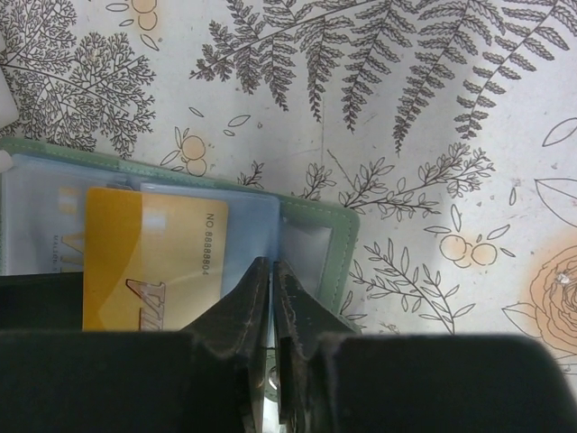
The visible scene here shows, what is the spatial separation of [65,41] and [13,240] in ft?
0.304

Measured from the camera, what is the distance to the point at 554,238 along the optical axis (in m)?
0.134

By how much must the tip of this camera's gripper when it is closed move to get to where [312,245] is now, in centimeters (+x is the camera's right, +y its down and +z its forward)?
(1.6, -0.9, 0.1)

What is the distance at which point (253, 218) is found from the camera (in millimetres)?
150

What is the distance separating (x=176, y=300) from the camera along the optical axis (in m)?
0.155

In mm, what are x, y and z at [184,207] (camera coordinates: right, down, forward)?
(-40, -3, 149)

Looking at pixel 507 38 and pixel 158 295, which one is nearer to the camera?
pixel 507 38

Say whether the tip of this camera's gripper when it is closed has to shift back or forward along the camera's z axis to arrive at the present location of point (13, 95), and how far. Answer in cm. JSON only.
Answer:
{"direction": "forward", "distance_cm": 2.0}

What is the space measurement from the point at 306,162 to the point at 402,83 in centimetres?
4.3

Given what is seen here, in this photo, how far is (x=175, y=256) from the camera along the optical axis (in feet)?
0.499

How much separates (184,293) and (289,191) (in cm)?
5.9

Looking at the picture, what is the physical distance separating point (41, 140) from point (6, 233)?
4.8cm

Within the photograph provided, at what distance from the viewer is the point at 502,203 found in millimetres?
135

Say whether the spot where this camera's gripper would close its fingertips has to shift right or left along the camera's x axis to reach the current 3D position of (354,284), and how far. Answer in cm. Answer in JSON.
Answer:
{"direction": "right", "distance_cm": 3.2}

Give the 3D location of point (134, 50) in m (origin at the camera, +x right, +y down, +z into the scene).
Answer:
(-0.062, -0.067, 0.154)

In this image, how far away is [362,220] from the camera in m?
0.146

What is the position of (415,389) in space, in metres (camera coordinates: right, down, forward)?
(0.010, 0.014, 0.031)

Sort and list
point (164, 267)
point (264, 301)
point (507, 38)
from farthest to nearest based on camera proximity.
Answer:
point (164, 267)
point (507, 38)
point (264, 301)

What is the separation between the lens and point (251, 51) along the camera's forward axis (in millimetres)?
144

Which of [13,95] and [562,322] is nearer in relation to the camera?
[562,322]

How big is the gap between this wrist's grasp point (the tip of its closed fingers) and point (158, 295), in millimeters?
48

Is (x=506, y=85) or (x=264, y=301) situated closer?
(x=264, y=301)

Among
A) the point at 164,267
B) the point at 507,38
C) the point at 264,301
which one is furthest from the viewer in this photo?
the point at 164,267

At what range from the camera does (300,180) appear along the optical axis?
14.9 cm

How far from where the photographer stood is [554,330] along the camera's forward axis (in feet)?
0.455
